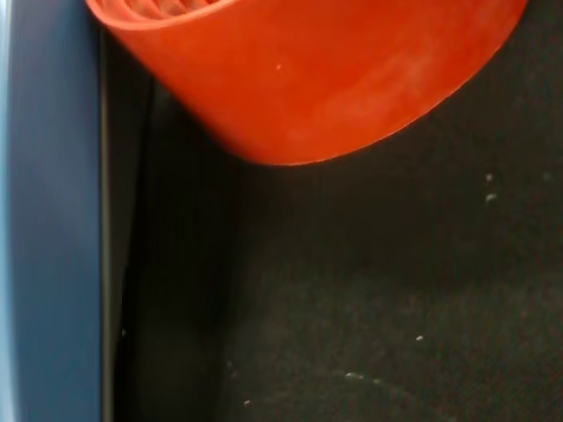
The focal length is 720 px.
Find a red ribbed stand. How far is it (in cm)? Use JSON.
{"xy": [340, 39], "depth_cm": 13.8}
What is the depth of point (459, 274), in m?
0.129
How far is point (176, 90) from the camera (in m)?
0.166
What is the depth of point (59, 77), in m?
0.157
